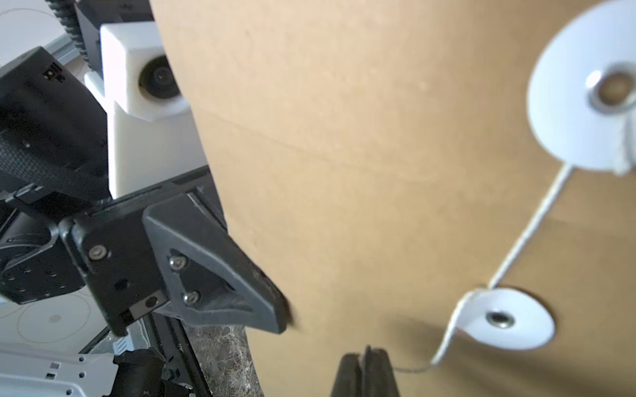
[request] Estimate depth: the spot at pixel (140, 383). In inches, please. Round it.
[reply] 19
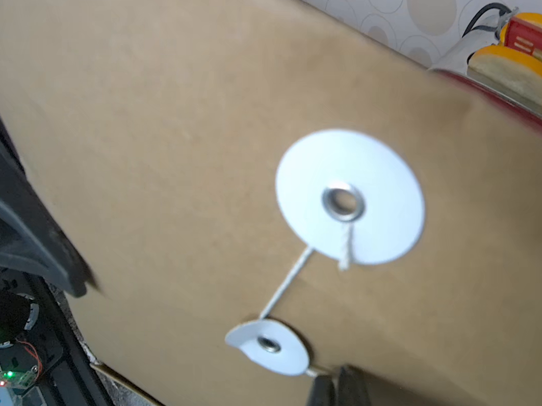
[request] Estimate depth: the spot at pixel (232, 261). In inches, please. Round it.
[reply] 4
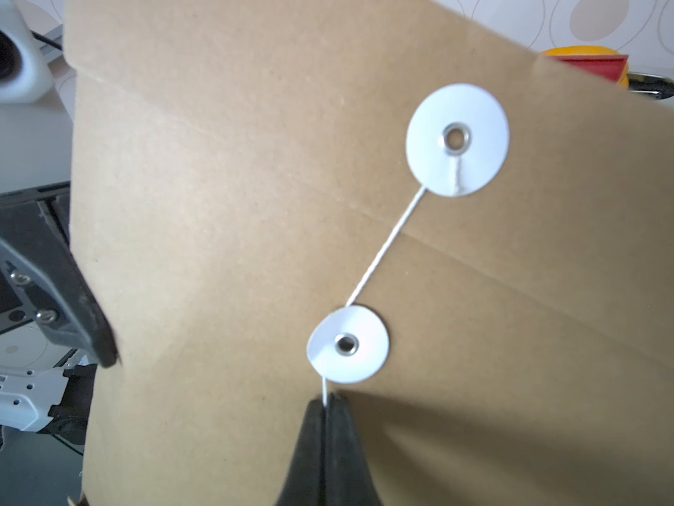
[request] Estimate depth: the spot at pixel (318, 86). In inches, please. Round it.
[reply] 3
